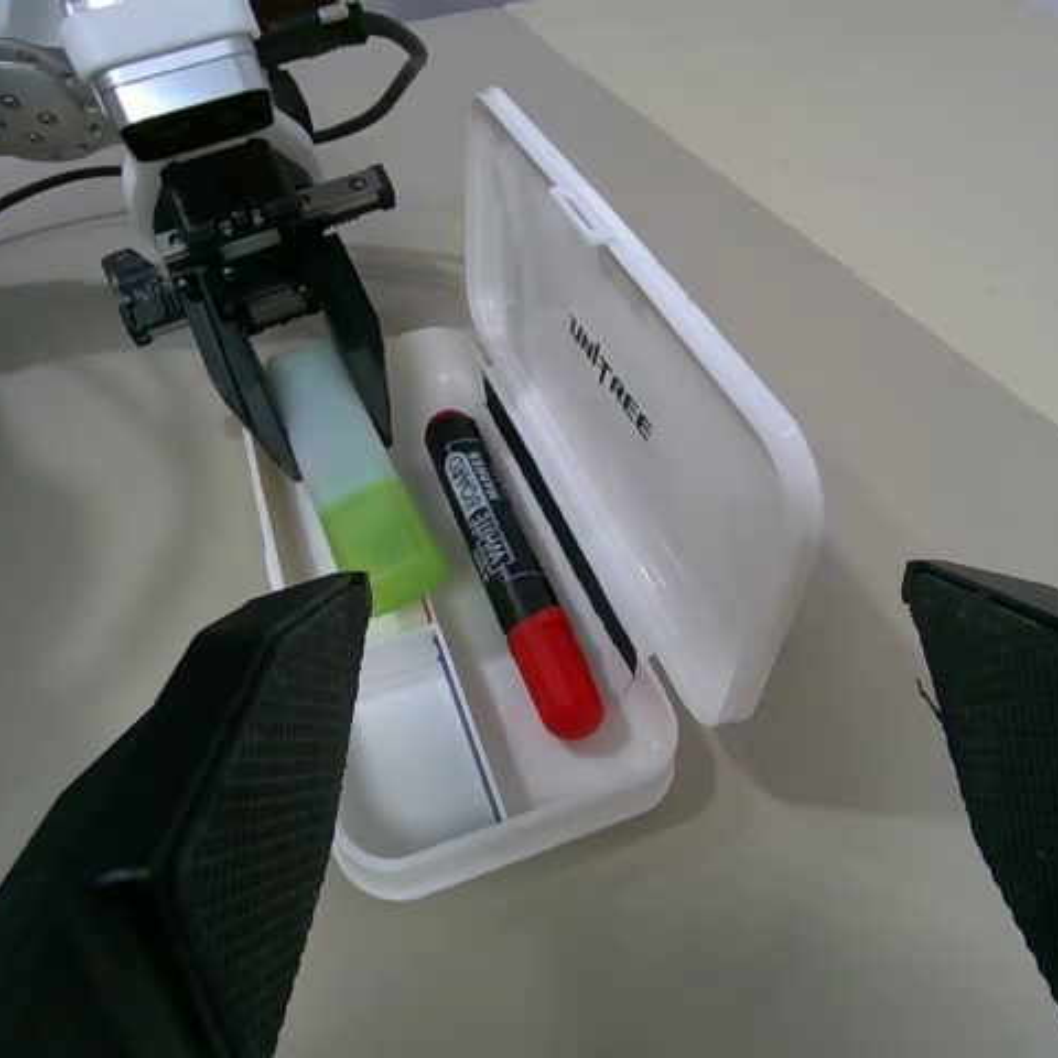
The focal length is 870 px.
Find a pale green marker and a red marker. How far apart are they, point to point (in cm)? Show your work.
Pale green marker: at (373, 527), depth ≈ 24.0 cm
Red marker: at (536, 627), depth ≈ 22.3 cm
Gap in the image plane ≈ 5.2 cm
Depth gap = 24.0 - 22.3 = 1.7 cm
Straight-line distance = sqrt(gap in the image plane^2 + depth gap^2) = sqrt(5.2^2 + 1.7^2) = 5.5 cm
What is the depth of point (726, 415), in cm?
15.1
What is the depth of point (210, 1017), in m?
0.061
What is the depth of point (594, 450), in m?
0.236
